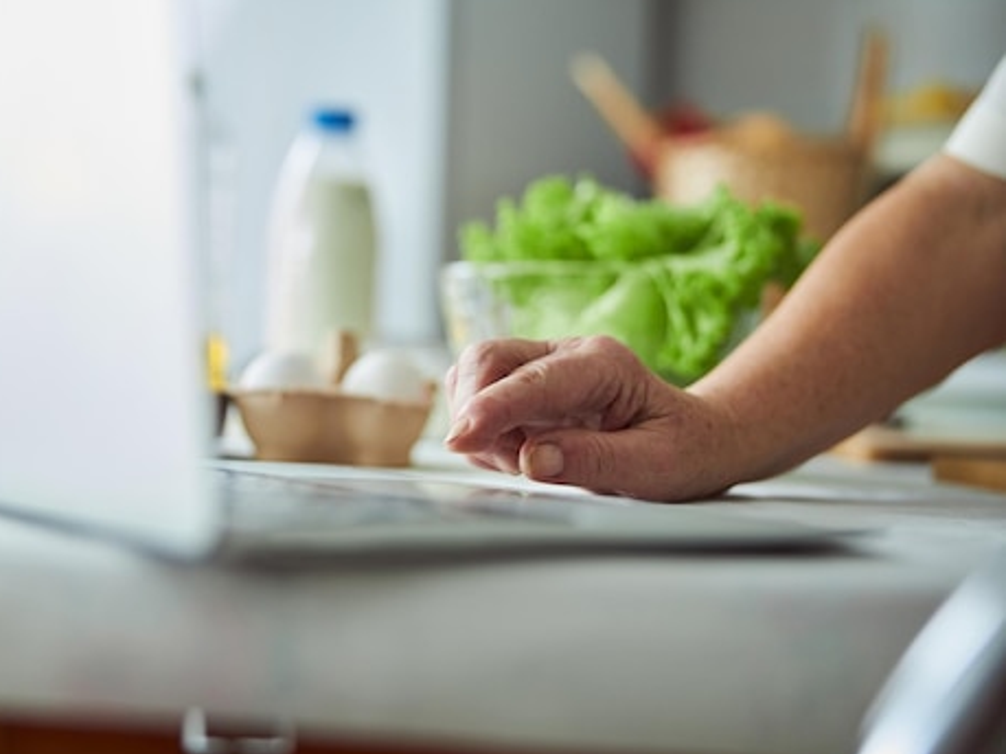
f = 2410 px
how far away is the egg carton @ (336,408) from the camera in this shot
~134.0 centimetres.
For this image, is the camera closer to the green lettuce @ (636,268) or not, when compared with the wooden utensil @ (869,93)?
Yes.
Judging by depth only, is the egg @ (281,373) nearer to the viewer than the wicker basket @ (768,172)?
Yes.
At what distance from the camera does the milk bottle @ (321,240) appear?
~164.4 centimetres.
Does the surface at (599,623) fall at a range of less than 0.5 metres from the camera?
No.
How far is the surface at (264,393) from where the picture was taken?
~134.5 centimetres.
